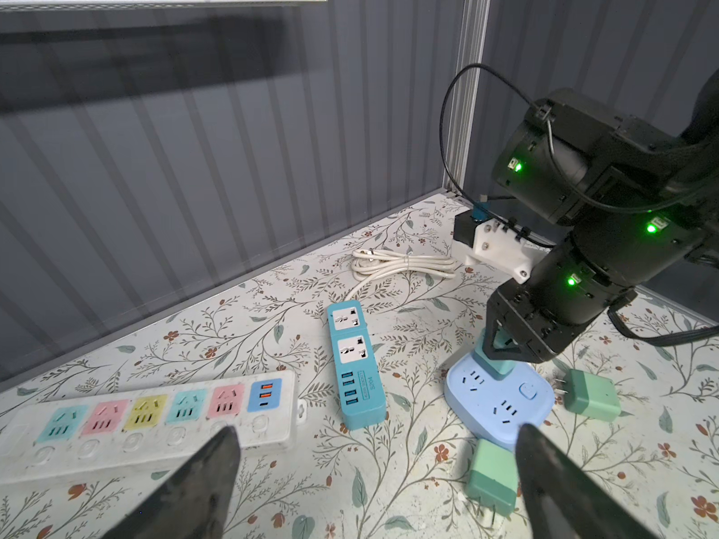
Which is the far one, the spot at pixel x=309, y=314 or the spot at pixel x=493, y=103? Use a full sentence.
Of the two, the spot at pixel x=309, y=314 and the spot at pixel x=493, y=103, the farther is the spot at pixel x=493, y=103.
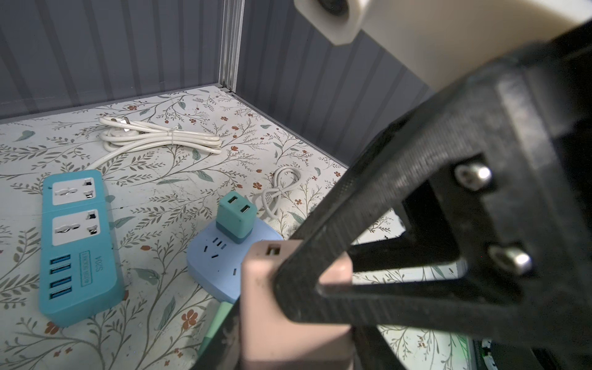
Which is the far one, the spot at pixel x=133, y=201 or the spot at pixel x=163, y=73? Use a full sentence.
Of the two, the spot at pixel x=133, y=201 and the spot at pixel x=163, y=73, the farther is the spot at pixel x=163, y=73.
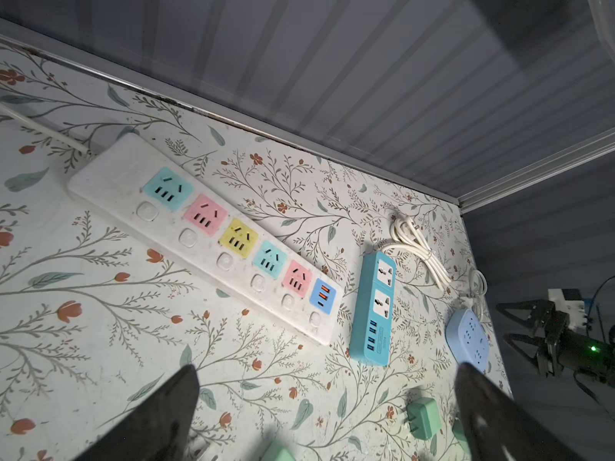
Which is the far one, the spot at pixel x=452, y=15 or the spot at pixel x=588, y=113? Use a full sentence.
Of the two, the spot at pixel x=452, y=15 and the spot at pixel x=588, y=113, the farther is the spot at pixel x=588, y=113.
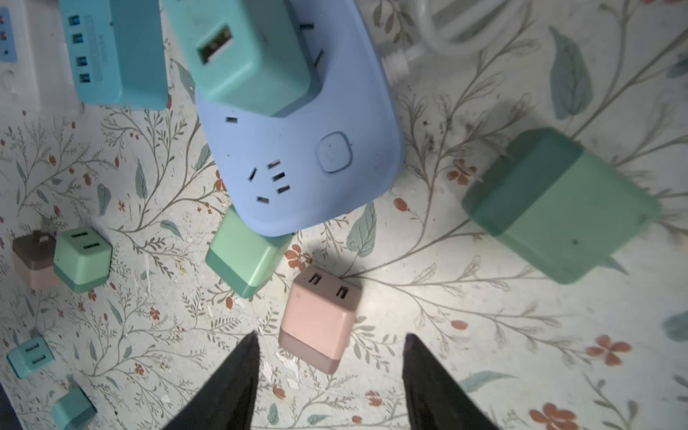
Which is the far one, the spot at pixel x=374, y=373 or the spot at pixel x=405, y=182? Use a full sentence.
Of the two, the spot at pixel x=374, y=373 and the spot at pixel x=405, y=182, the farther is the spot at pixel x=374, y=373.
